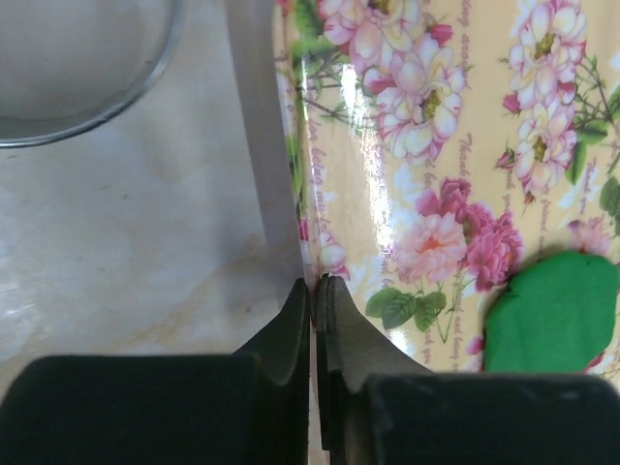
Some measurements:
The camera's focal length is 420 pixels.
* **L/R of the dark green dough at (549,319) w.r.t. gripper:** right
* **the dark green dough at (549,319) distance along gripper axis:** 1.3 cm
